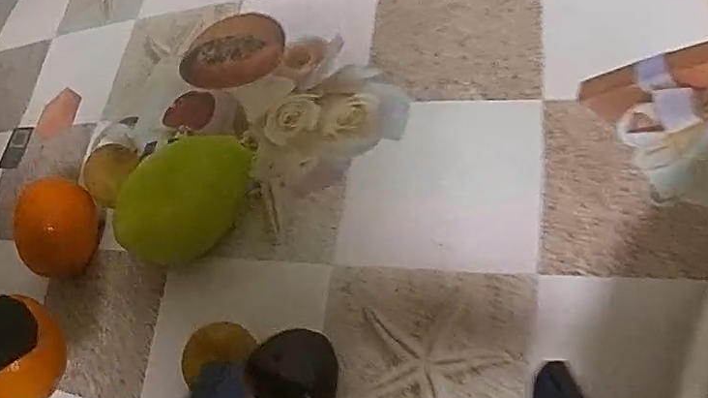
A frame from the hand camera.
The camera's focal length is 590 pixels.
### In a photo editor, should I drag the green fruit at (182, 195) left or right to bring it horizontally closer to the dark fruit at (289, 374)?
right

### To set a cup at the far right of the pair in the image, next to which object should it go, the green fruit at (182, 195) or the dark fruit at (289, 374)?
the dark fruit

